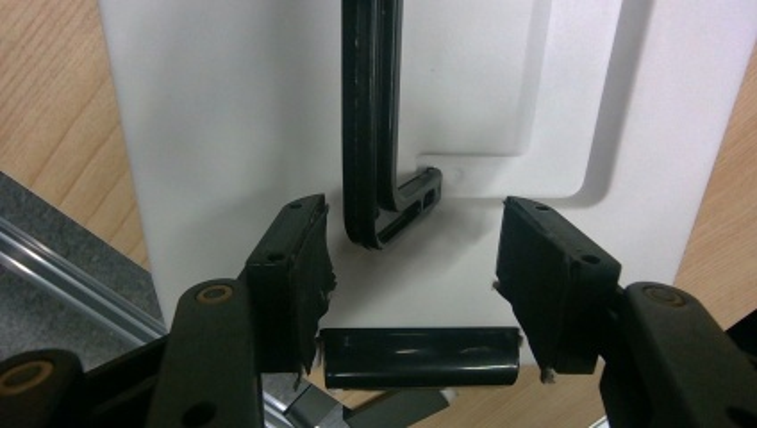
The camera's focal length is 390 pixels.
[request] What width must the gripper clear to close on the short black latch clip in millimetres?
[reply] 21 millimeters
[request] Can you see whether the short black latch clip or the black handle is farther from the camera?
[reply] The short black latch clip
[request] longest dimension the short black latch clip
(Unit: millimetres)
[reply] 68 millimeters
